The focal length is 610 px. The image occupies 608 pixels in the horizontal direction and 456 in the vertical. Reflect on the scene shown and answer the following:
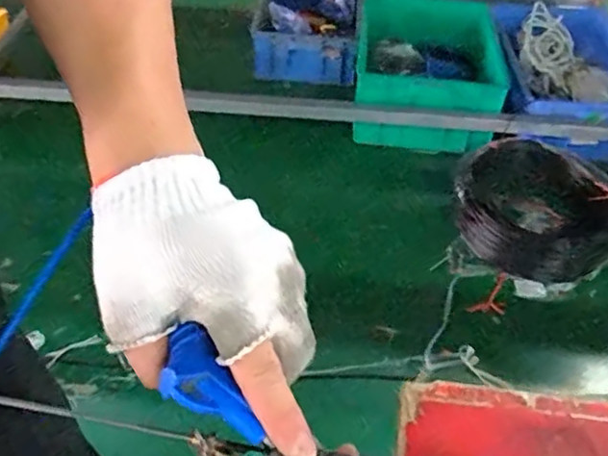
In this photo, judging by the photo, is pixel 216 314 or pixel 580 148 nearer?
pixel 216 314

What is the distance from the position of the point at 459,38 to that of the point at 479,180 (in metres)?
0.60

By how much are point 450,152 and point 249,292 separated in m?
1.53

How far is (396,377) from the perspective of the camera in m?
1.22

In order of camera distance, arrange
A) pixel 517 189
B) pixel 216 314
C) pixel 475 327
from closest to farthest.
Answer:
pixel 216 314, pixel 475 327, pixel 517 189

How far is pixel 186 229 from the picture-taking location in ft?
0.99

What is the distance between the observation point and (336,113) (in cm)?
185.1

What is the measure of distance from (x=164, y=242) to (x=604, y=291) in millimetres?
1358

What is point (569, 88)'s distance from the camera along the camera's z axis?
6.153ft

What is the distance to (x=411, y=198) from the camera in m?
1.65

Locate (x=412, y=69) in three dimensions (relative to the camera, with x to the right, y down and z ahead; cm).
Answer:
(34.3, -50.1, 193.4)

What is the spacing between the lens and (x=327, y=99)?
74.28 inches

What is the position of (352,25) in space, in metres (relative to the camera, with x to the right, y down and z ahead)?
(0.166, -0.693, 2.096)

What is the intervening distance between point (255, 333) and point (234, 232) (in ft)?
0.17

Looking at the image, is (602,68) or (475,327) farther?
(602,68)

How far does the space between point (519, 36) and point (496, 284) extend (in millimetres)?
1024

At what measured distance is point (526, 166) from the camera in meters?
1.63

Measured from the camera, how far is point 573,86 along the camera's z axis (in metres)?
1.88

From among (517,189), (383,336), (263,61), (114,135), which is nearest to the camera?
(114,135)

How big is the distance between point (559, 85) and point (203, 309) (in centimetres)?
187.8

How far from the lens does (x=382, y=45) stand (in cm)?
199.7

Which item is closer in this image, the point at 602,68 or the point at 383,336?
the point at 383,336

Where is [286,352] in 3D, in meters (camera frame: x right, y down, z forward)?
(-0.009, 0.063, 0.310)
